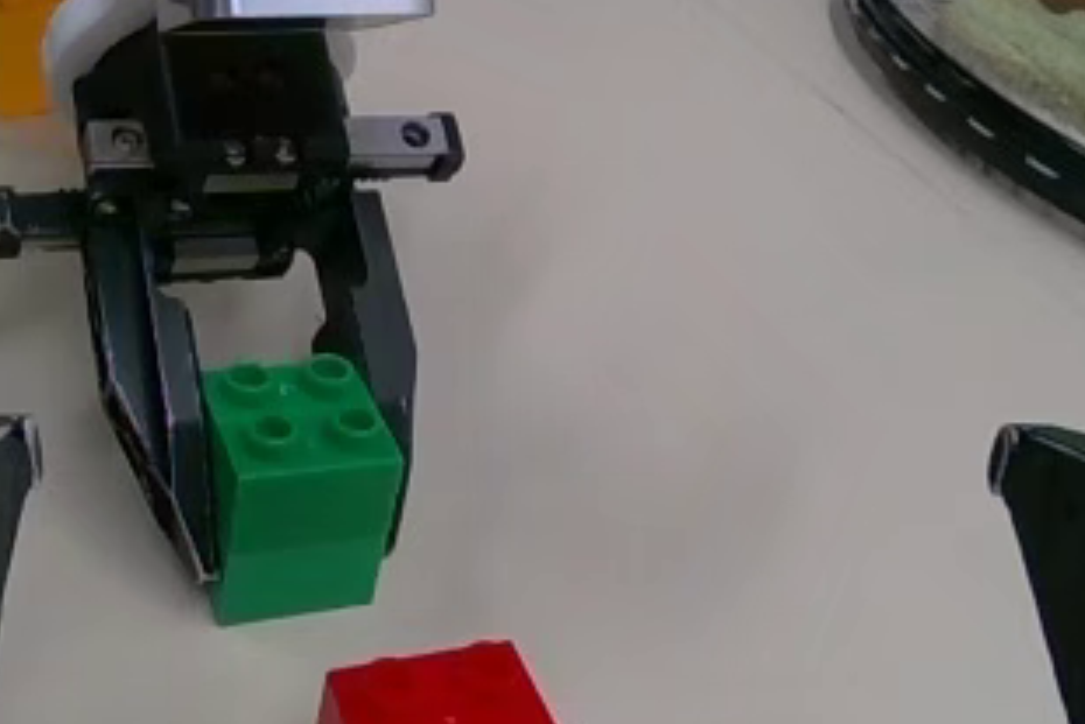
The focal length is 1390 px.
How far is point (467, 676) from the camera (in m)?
0.199
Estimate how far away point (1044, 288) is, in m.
0.405
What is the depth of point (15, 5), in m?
0.367
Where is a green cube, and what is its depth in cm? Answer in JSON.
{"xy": [306, 466], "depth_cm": 23.3}
